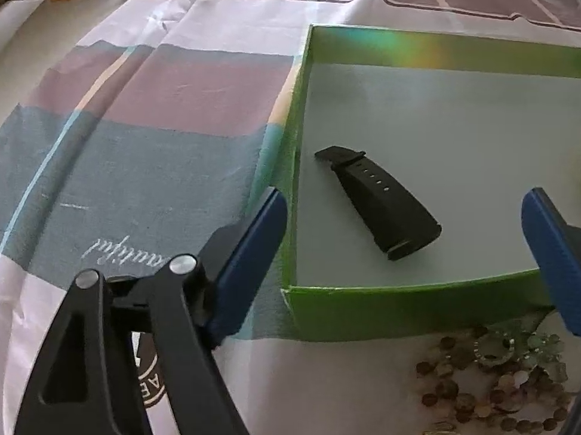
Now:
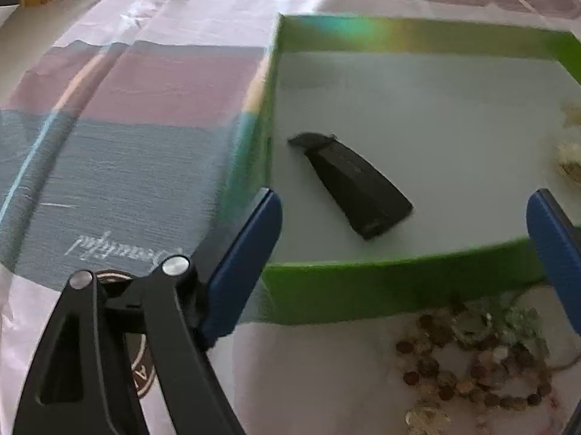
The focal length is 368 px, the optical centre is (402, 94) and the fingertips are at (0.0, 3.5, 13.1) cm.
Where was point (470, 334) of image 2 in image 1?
[492, 358]
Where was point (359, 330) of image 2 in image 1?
[379, 349]
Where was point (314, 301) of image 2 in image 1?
[336, 320]
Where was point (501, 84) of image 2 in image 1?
[530, 102]
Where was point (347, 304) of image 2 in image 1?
[369, 323]
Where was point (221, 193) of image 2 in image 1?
[245, 204]
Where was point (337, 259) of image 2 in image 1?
[362, 281]
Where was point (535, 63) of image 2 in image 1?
[565, 81]
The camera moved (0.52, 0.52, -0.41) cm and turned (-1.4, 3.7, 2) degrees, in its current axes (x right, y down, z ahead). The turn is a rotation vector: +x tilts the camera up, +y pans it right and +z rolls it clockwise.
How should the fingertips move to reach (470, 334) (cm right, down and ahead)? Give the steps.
Match in image 1: (492, 358)
Lens distortion: too large to triangulate
Depth by eye ~ 16.2 cm
Right of the camera ~ 3.6 cm
Down from the camera ~ 12.7 cm
Offset = (right, down, depth) - fingertips = (3.6, 12.7, 16.2) - (0.0, 3.5, 13.1) = (3.6, 9.2, 3.1) cm
Would closing now pinch that exact spot? no
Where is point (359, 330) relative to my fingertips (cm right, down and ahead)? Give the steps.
Match in image 1: (379, 349)
Lens distortion: too large to triangulate
Depth by eye ~ 16.4 cm
Right of the camera ~ -2.3 cm
Down from the camera ~ 12.4 cm
Offset = (right, down, depth) - fingertips = (-2.3, 12.4, 16.4) - (0.0, 3.5, 13.1) = (-2.3, 8.9, 3.3) cm
Would closing now pinch that exact spot? no
